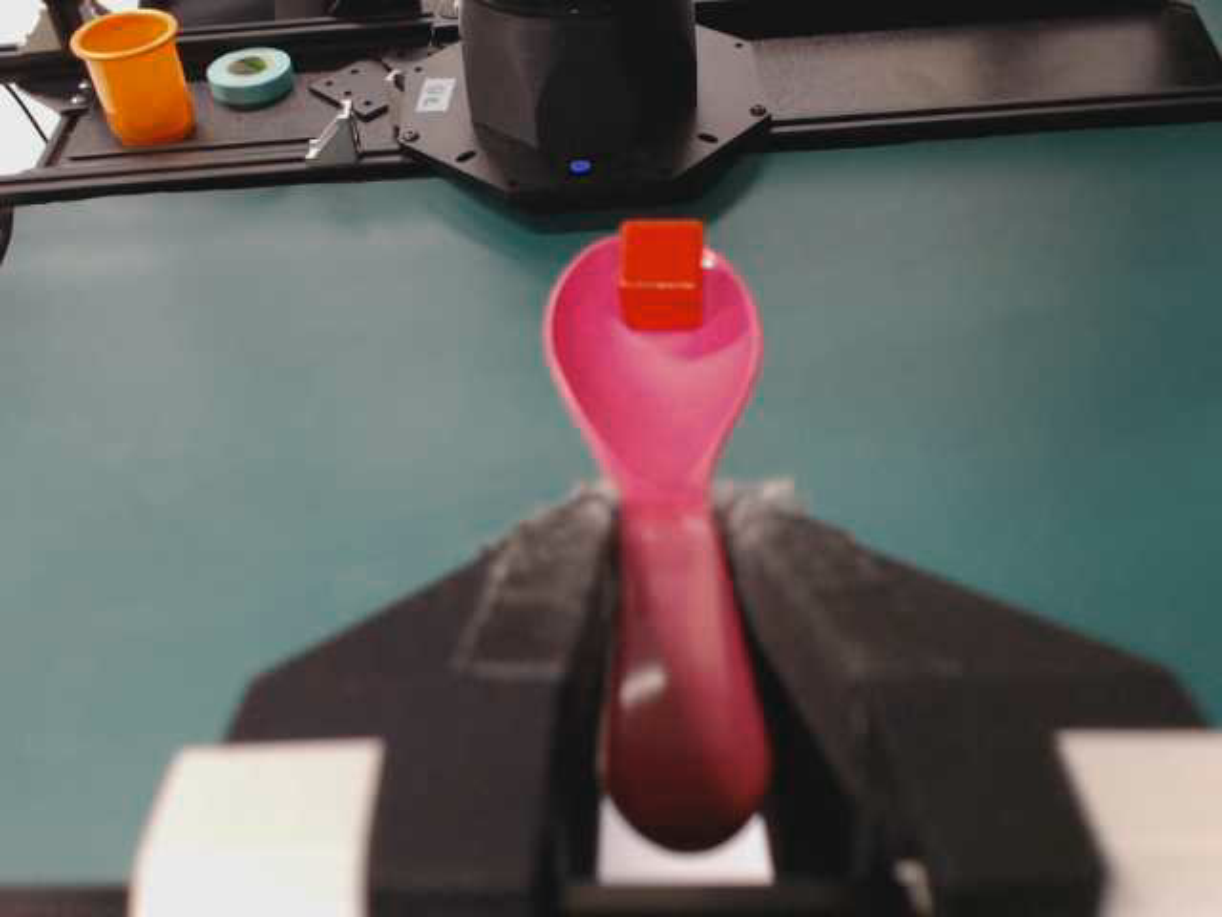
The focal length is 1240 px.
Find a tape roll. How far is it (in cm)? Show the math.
Position in the image: (251, 75)
Opposite edges: (207, 79), (294, 79)
Apparent size = 294 − 207 = 87 px
Actual size ≈ 5.3 cm
Distance from the camera = focal length × actual size ÷ apparent size = 1240 × 5.3 ÷ 87 = 75.5 cm
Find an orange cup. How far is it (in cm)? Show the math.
Position in the image: (136, 75)
Opposite edges: (94, 87), (181, 69)
Apparent size = √((181 − 94)² + (87 − 69)²) = 89 px
Actual size ≈ 5.1 cm
Distance from the camera = focal length × actual size ÷ apparent size = 1240 × 5.1 ÷ 89 = 71.1 cm
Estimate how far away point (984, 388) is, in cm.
53.7
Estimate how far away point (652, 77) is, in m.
0.640
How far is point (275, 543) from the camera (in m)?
0.488
